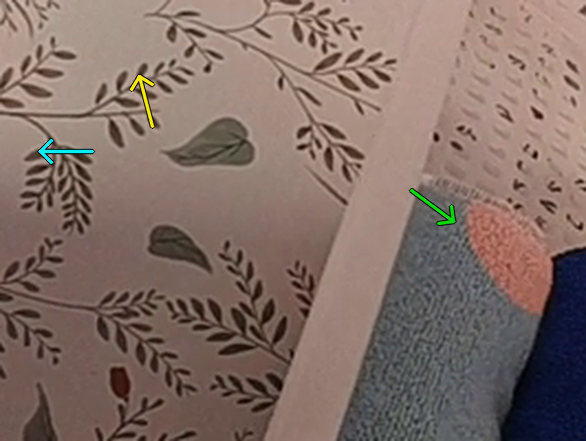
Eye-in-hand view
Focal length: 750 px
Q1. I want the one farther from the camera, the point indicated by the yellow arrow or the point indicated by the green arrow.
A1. When the point indicated by the yellow arrow and the point indicated by the green arrow are compared by camera distance, the farther is the point indicated by the yellow arrow.

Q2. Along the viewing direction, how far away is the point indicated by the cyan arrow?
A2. The camera sees the point indicated by the cyan arrow at a depth of 23.4 centimetres.

